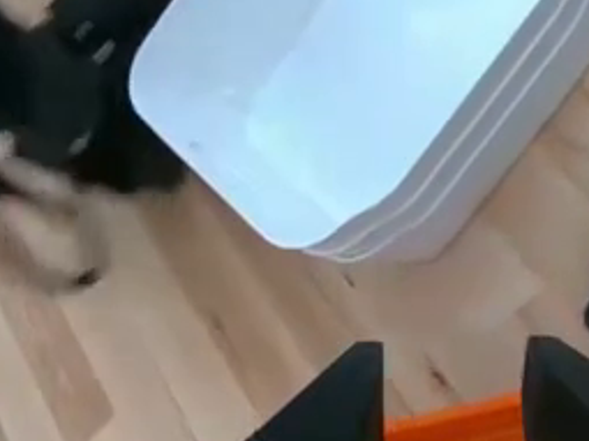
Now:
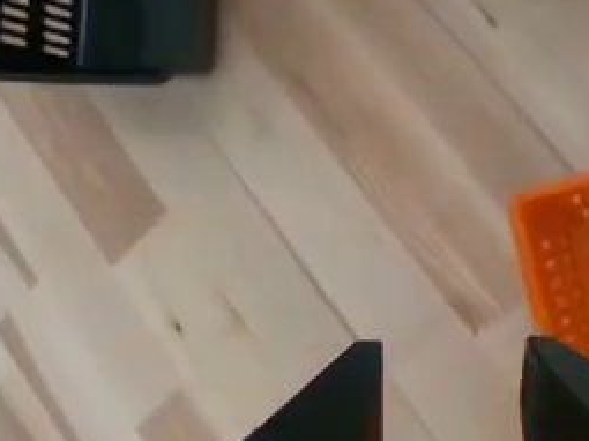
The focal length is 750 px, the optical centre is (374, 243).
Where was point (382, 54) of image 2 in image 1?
[274, 301]
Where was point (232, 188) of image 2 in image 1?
[162, 398]
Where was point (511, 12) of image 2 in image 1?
[365, 276]
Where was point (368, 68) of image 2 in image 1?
[264, 311]
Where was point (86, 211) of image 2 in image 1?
[56, 407]
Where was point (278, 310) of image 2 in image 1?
out of view
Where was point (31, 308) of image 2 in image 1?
out of view
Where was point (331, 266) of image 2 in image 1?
out of view
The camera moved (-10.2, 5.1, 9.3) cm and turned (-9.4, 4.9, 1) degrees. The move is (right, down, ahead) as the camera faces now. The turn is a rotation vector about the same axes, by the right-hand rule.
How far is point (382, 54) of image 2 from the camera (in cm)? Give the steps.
Same point in image 1: (274, 301)
Lens distortion: small
Corrected for the turn = (274, 301) rotated by (9.4, -4.9, -1) degrees = (208, 180)
Parallax in x = 208 - 382 = -174 px
Pixels from centre = 208 - 374 = -166 px
Depth = (focal length · move right - pixels from centre · move ahead) / parallax = (750 · (-10.2) - (-166) · 9.3) / (-174) = (-7650 - (-1543.8)) / (-174) = -6106.2 / (-174) = 35.1 cm
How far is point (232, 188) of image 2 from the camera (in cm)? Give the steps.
Same point in image 1: (162, 398)
Lens distortion: small
Corrected for the turn = (162, 398) rotated by (9.4, -4.9, -1) degrees = (98, 280)
Parallax in x = 98 - 232 = -134 px
Pixels from centre = 98 - 374 = -276 px
Depth = (focal length · move right - pixels from centre · move ahead) / parallax = (750 · (-10.2) - (-276) · 9.3) / (-134) = (-7650 - (-2566.8)) / (-134) = -5083.2 / (-134) = 37.9 cm
